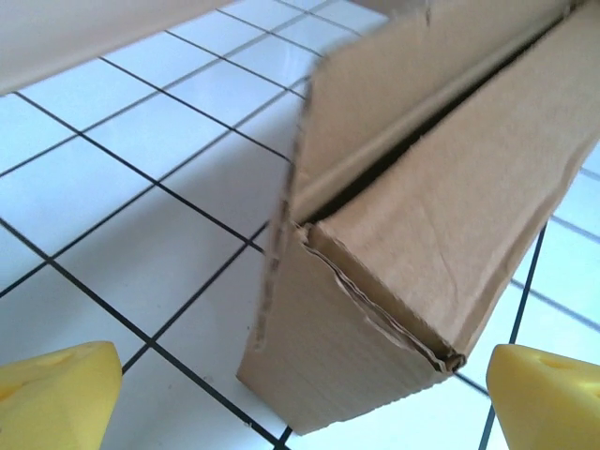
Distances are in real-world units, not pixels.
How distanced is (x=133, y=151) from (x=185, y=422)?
237mm

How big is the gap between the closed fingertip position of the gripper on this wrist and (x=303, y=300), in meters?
0.017

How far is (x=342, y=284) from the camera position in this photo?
8.7cm

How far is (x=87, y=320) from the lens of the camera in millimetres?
237

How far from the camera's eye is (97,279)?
25.5cm

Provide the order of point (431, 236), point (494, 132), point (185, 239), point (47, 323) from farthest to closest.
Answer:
1. point (185, 239)
2. point (47, 323)
3. point (494, 132)
4. point (431, 236)

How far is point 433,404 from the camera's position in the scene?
22.9 cm

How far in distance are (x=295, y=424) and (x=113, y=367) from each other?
0.448ft

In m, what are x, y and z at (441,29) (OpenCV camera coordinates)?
(0.038, -0.053, 0.098)

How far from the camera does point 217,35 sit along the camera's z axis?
1.612 feet

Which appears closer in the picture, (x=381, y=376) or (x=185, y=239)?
(x=381, y=376)

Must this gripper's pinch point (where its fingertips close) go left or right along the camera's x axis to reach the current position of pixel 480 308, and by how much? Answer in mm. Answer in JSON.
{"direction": "right", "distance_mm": 43}

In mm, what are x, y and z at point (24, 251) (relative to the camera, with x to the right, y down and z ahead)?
(-195, 18, 262)

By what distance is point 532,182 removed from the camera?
12.0 centimetres

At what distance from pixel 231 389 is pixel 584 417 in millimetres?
192

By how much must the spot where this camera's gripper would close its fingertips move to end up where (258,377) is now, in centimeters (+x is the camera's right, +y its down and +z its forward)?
(-2.1, 4.0, 8.9)

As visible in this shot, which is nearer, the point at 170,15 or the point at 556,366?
the point at 556,366

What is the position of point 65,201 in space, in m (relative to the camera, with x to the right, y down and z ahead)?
(-0.186, -0.021, 0.294)

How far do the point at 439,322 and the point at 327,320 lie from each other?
1.19 inches

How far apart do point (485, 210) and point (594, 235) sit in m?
0.318

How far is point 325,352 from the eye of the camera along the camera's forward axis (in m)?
0.116

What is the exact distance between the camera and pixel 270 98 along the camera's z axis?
415 mm

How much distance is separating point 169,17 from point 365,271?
1.791ft

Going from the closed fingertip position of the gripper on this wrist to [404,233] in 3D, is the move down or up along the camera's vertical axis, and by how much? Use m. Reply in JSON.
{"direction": "up", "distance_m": 0.032}

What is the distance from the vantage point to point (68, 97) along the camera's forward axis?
0.373m

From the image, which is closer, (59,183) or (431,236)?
(431,236)

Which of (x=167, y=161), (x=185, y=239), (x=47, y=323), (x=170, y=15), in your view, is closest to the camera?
(x=47, y=323)
